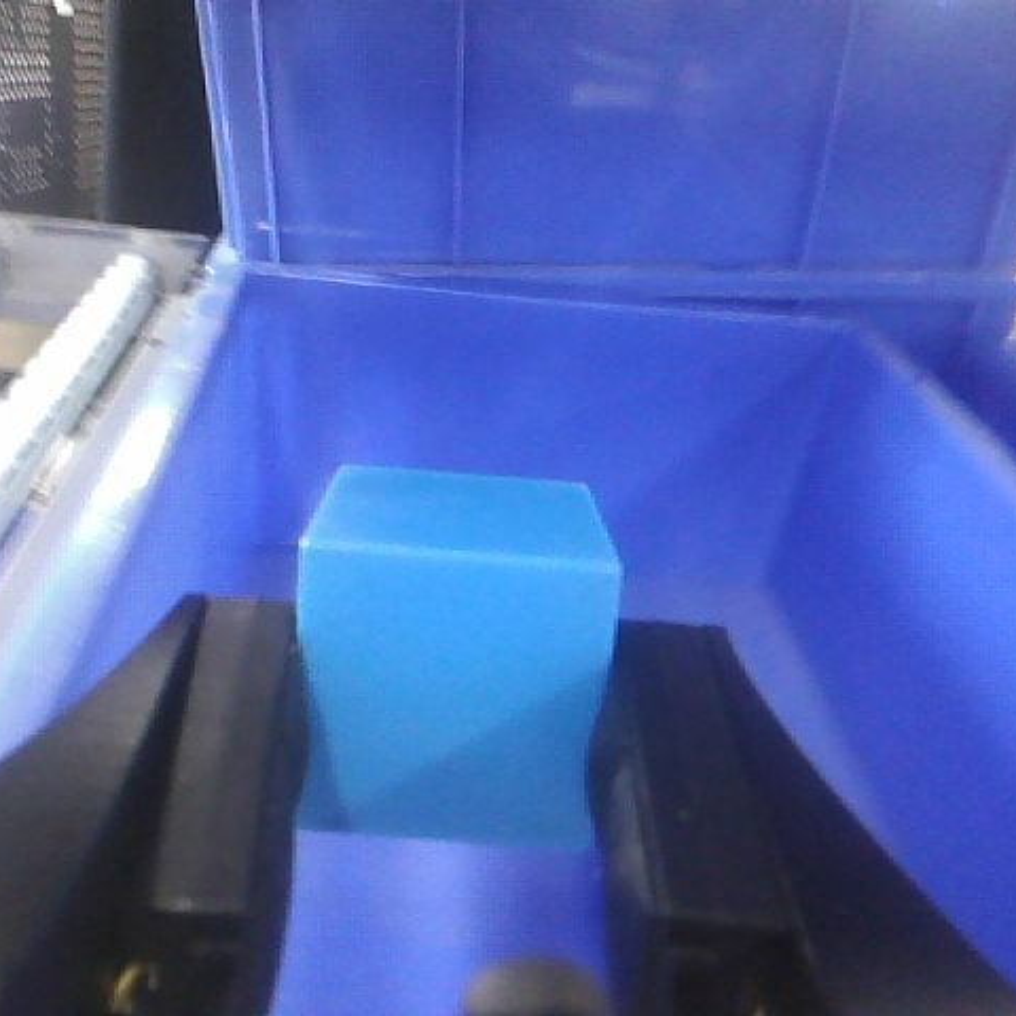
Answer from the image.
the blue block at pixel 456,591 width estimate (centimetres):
3
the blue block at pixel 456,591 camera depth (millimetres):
113
